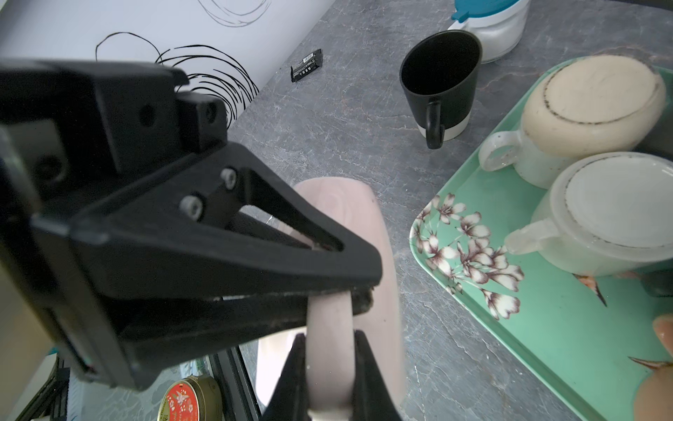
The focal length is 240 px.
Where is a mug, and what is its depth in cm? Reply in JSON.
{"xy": [440, 65], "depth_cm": 31.3}
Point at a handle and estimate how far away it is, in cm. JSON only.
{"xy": [501, 139], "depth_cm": 25.1}
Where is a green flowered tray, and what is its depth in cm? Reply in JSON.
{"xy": [573, 329], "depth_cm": 22.0}
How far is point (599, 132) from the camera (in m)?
0.187
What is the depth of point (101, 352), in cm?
7.0
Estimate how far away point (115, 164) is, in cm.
6.3
